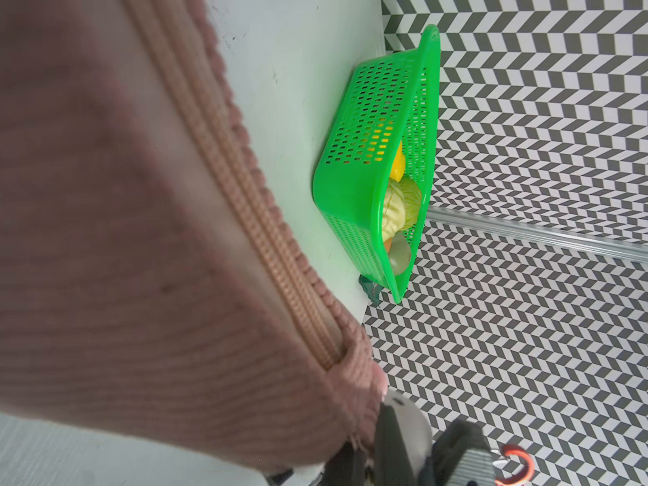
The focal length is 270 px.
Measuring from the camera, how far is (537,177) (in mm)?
559

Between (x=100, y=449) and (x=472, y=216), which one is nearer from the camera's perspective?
(x=100, y=449)

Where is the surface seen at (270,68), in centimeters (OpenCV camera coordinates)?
(-4.2, -13.1, 22.9)

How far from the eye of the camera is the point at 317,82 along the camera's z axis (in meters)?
0.29

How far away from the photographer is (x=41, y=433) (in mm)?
154

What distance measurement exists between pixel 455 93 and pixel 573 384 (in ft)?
2.17

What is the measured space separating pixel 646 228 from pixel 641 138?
29.7 centimetres

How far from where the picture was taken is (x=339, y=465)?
6.7 cm

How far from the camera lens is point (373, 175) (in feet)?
0.86

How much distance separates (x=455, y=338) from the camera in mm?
692

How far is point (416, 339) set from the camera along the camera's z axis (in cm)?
72.2

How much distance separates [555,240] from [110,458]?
921mm

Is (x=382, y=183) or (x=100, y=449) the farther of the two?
(x=382, y=183)

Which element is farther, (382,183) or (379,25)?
(379,25)

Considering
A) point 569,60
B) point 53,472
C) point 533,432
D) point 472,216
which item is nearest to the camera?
point 53,472

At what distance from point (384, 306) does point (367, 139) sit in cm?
58.5

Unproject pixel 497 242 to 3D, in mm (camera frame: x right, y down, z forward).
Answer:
(496, -1, 743)

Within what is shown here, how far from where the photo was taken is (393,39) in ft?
1.42

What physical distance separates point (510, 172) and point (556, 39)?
0.27 m

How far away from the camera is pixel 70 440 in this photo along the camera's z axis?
166 mm

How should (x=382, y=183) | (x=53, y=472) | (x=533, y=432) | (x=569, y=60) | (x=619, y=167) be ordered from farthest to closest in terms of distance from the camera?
(x=533, y=432) > (x=619, y=167) > (x=569, y=60) > (x=382, y=183) > (x=53, y=472)

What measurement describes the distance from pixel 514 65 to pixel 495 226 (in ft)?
1.48

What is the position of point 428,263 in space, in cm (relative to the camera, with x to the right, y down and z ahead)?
(31.0, 5.7, 78.0)
